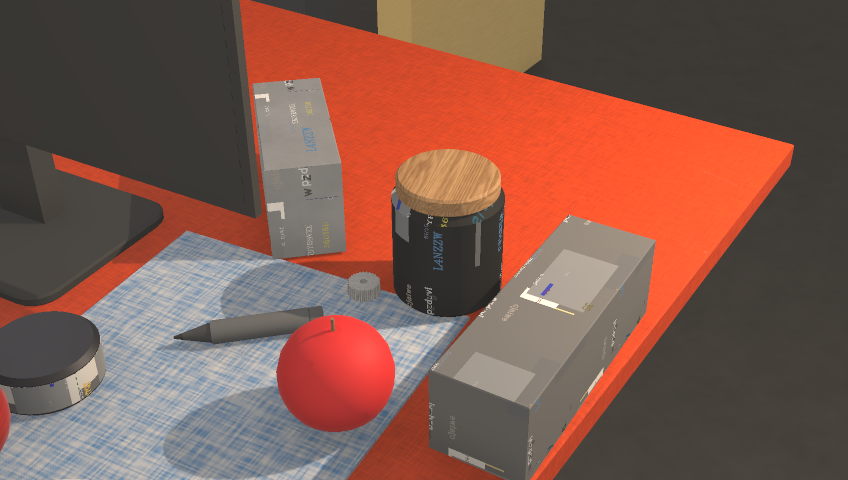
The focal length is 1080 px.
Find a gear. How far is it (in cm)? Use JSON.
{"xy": [363, 286], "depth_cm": 88.3}
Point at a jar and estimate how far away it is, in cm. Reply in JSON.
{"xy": [447, 232], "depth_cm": 81.5}
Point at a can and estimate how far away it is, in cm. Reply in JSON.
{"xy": [49, 362], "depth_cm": 77.1}
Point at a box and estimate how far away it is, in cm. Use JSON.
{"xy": [539, 348], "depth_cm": 72.8}
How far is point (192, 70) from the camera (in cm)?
76.7
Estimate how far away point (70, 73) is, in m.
0.834
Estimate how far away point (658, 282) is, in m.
0.909
